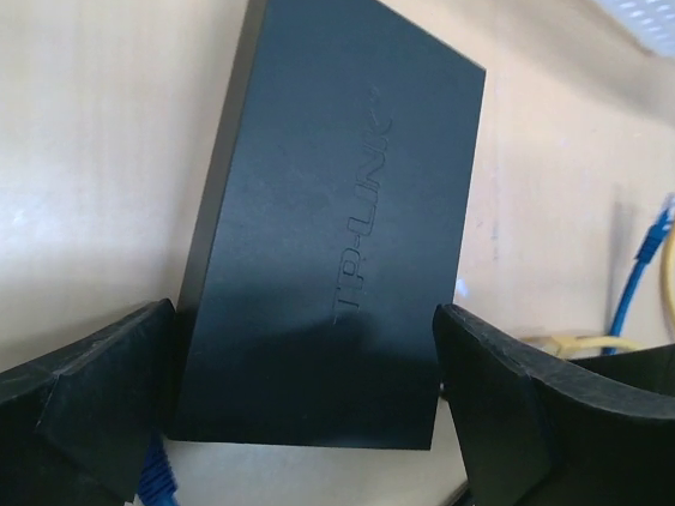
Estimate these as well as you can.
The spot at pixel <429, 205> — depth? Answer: 170 millimetres
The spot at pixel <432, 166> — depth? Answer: 171 millimetres
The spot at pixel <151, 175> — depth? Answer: 149 millimetres
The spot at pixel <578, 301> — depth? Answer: 272 millimetres
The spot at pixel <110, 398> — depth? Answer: 104 millimetres
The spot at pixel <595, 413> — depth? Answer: 65 millimetres
